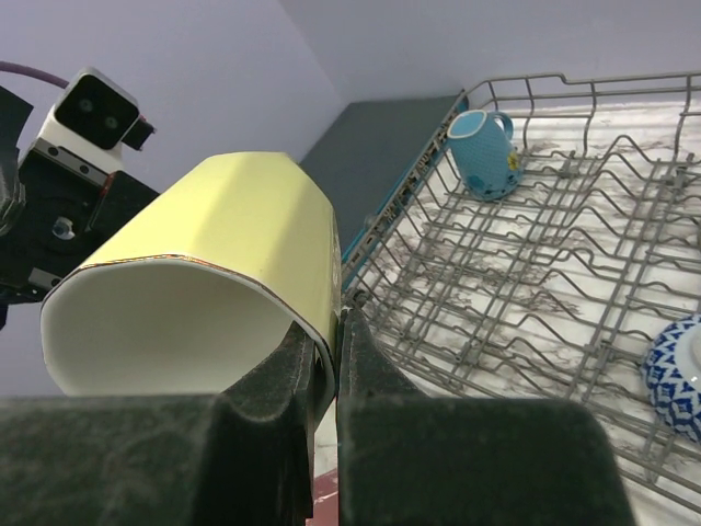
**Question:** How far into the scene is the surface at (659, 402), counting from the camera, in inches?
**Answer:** 13.6

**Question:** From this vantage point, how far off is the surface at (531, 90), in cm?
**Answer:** 66.6

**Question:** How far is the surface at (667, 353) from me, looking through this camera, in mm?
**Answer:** 344

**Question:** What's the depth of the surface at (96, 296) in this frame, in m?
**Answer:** 0.116

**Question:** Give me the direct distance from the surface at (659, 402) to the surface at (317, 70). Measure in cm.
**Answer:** 82.2

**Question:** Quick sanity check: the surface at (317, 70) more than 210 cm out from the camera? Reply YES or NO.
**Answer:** NO

